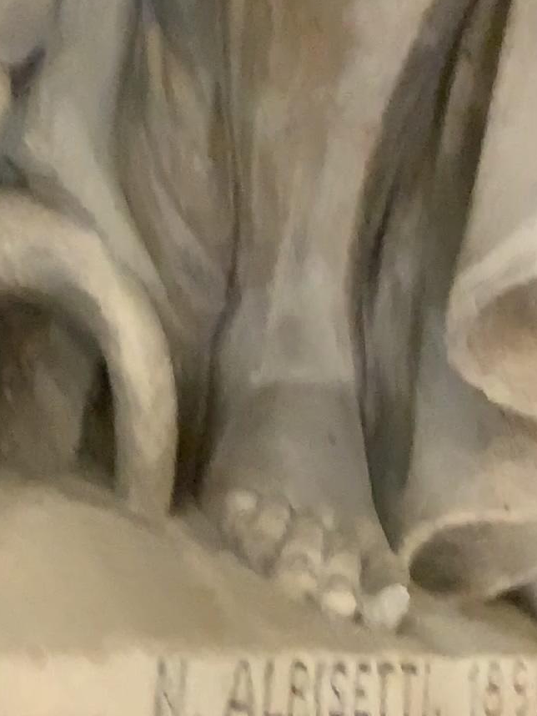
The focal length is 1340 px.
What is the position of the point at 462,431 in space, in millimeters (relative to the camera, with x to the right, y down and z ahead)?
(197, 76, 1394)

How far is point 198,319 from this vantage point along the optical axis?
1591mm

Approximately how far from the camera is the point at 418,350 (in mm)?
1442

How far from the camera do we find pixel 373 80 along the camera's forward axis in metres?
1.35

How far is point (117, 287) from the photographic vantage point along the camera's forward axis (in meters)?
1.35

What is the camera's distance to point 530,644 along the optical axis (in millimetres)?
1507

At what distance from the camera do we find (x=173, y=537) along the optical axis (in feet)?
4.32

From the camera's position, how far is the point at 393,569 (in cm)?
136

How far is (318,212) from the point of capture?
1.43 meters

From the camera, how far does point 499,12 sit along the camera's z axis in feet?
4.41
